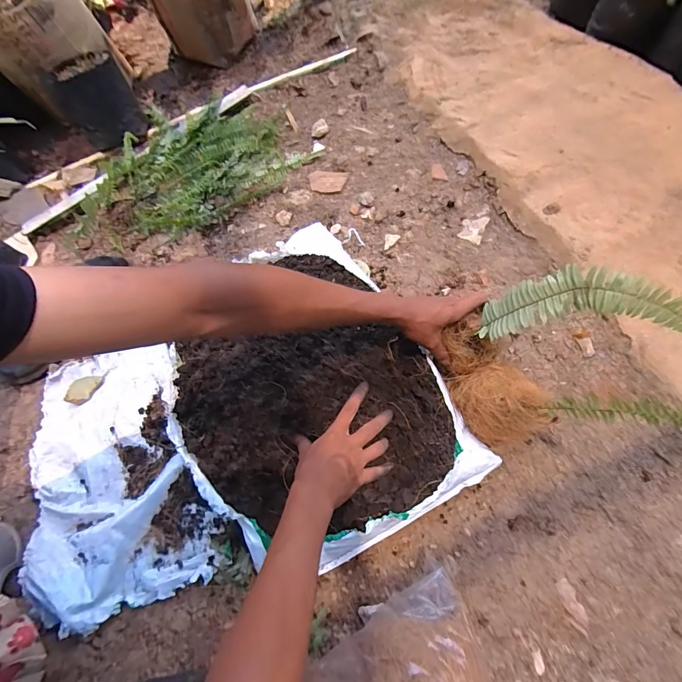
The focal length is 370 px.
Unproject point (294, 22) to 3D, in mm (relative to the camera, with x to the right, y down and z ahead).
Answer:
(-128, -887, 981)

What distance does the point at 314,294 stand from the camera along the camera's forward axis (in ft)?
1.244

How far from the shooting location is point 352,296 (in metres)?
0.425

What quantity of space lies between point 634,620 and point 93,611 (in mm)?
683

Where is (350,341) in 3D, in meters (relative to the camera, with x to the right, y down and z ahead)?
(0.015, -0.001, 0.562)

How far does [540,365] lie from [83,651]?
0.734 meters

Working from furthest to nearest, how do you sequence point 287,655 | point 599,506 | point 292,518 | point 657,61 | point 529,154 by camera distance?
point 657,61, point 529,154, point 599,506, point 292,518, point 287,655

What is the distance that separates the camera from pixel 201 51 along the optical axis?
0.971 m

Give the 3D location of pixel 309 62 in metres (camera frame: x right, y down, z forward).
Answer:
(-0.081, -0.736, 0.937)

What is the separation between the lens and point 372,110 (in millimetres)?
858

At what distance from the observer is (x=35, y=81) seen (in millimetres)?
828

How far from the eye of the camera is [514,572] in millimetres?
520

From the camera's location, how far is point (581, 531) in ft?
1.732

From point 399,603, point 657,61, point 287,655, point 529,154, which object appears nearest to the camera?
point 287,655

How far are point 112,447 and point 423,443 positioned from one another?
46.7cm

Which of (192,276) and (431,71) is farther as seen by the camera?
(431,71)

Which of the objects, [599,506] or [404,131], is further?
[404,131]

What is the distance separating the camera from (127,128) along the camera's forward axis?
33.43 inches

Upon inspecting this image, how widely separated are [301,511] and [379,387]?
0.218 meters

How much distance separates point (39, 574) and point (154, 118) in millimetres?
917

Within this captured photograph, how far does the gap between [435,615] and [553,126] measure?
83.7 cm

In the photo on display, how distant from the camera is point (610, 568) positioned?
1.676 ft

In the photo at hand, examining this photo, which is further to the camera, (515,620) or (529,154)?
(529,154)
